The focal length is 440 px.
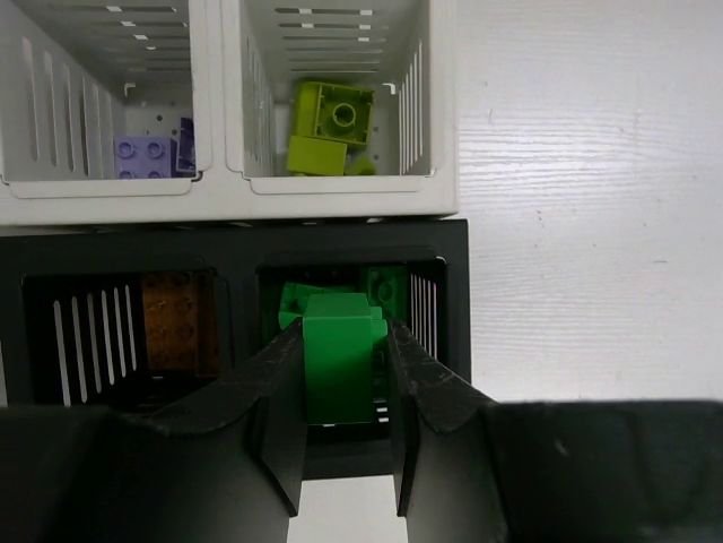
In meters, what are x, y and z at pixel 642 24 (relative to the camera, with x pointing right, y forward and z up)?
(0.195, 0.307, 0.178)

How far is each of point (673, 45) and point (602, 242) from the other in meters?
0.146

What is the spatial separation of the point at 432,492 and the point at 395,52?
225 mm

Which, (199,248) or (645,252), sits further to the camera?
(645,252)

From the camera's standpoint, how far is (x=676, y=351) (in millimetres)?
327

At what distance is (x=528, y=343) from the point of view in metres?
0.320

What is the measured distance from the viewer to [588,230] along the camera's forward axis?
316 mm

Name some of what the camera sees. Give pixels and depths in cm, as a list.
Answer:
- lilac lego (146, 155): 25.1 cm
- containers (454, 296): 18.1 cm
- orange lego (175, 321): 26.9 cm
- green lego (339, 368): 12.2 cm

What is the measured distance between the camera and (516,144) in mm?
308

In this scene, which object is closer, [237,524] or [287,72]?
[237,524]

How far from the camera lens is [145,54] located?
0.746 feet

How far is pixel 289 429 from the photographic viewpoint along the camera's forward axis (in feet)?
0.323

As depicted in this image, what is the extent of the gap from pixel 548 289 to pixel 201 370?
9.56 inches

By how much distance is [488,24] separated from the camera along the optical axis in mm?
301

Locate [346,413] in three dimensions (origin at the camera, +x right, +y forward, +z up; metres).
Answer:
(-0.005, 0.124, -0.038)

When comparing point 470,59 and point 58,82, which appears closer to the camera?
point 58,82

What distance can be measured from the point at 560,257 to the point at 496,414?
0.313m

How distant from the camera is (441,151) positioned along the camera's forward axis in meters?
0.176
